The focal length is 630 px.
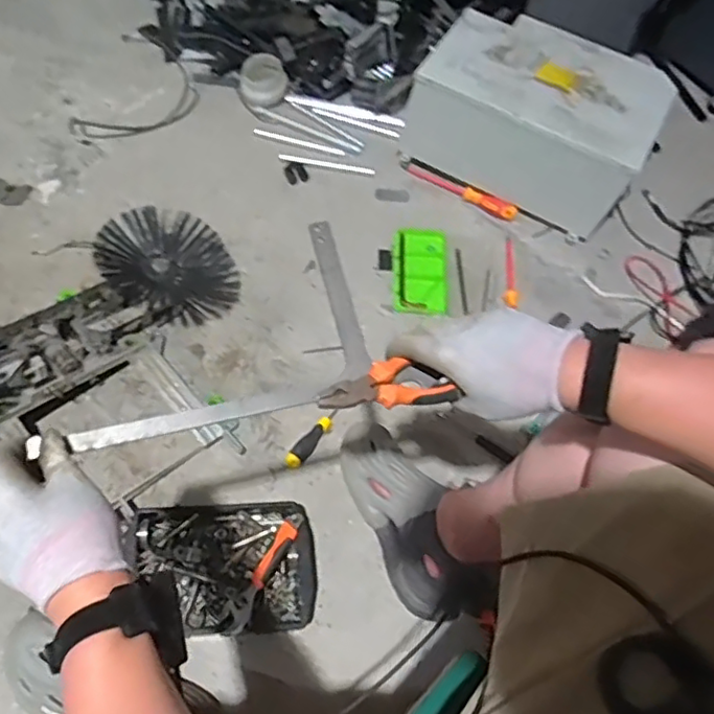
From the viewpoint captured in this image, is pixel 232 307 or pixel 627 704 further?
pixel 232 307

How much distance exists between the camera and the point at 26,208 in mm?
1189

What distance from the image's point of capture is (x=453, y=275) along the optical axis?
4.165ft

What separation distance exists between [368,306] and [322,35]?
2.206 feet

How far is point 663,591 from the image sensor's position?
0.494 metres

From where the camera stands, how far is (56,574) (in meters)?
0.402

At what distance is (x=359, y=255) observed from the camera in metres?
1.255

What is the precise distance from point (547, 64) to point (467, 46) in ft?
0.524

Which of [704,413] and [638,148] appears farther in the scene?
[638,148]

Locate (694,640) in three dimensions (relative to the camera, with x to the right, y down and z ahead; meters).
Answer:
(0.235, 0.201, 0.472)

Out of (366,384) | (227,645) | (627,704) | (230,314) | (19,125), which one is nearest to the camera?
(627,704)

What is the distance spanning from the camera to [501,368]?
1.741 ft

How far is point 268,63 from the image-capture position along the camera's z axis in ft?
4.702

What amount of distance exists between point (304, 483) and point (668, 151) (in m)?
1.169

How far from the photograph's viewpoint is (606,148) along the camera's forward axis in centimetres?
119.0

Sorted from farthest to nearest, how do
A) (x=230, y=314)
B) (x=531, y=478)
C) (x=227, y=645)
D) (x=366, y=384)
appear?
(x=230, y=314) → (x=227, y=645) → (x=531, y=478) → (x=366, y=384)

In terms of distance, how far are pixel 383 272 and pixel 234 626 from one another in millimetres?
707

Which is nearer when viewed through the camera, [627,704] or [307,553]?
[627,704]

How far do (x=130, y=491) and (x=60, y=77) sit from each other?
1015 millimetres

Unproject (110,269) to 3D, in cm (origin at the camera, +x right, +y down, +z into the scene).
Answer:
(-41.0, -14.4, 100.4)

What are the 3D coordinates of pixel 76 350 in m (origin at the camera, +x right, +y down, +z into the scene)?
(-0.460, -0.010, 0.982)

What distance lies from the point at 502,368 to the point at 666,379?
114mm

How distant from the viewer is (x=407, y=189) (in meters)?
1.354
